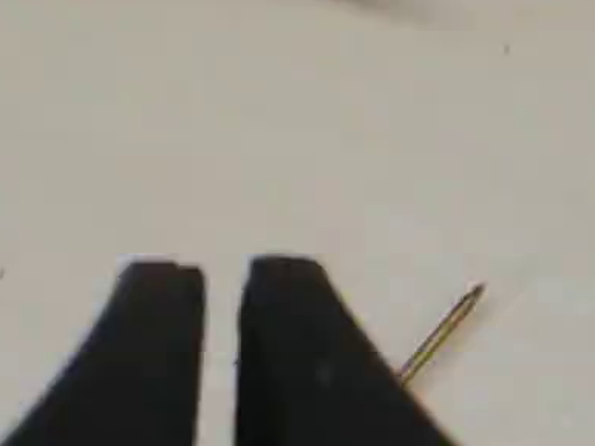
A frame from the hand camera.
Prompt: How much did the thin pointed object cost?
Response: Can't tell from the photo.

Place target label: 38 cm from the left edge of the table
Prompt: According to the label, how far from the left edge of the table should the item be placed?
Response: 38 cm

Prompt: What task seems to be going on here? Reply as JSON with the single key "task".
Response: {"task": "possibly reaching toward a thin pointed object on a pale surface with a two-fingered gripper"}

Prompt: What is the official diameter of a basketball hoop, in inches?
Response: 18 inches

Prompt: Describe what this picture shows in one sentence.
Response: A blurry close-up shows two dark gripper fingers over a pale surface, with a thin, pointed, brass-coloured object lying partly hidden behind the right finger.

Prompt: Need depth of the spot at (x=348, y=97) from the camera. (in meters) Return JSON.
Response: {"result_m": 0.350}

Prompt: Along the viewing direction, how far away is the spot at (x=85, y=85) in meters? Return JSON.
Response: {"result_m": 0.360}

